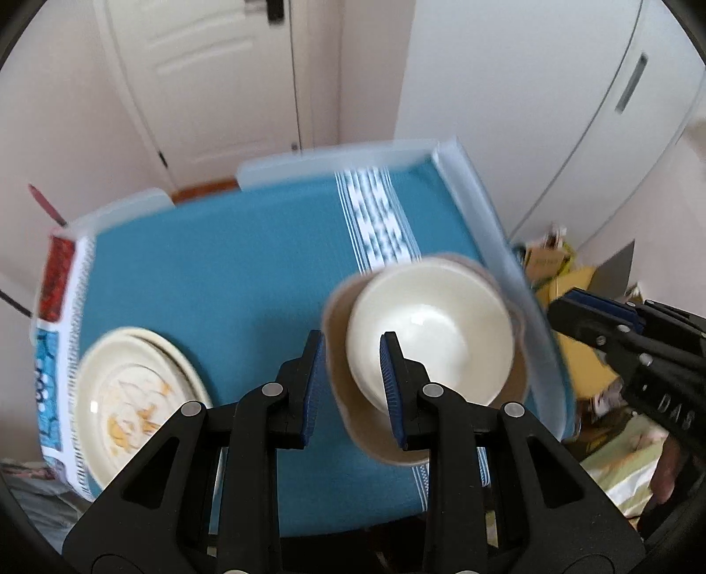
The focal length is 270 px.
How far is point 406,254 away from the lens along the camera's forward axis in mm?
290

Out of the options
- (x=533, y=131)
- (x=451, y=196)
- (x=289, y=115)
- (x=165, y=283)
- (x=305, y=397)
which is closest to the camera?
(x=305, y=397)

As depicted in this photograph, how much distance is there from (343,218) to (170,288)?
0.721 ft

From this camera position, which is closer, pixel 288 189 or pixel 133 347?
pixel 133 347

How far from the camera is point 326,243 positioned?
0.297m

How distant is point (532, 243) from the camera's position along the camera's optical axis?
834mm

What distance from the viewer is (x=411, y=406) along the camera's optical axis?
7.3 cm

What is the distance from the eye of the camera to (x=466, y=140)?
17.58 inches

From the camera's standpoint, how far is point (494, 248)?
27.4 cm

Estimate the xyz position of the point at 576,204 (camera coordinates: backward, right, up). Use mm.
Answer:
(-657, 755, 244)

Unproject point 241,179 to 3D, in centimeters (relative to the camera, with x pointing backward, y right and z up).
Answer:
(-32.4, -14.9, 13.0)

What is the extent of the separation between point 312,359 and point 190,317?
8.66 inches

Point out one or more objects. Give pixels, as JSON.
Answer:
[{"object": "white patterned band", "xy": [380, 230]}, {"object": "cream bowl", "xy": [430, 336]}, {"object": "tan handled dish", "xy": [375, 433]}]

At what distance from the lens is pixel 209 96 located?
2.992ft

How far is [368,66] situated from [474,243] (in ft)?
1.753

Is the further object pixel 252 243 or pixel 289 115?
pixel 289 115

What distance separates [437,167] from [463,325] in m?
0.251

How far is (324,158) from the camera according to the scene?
33.2cm
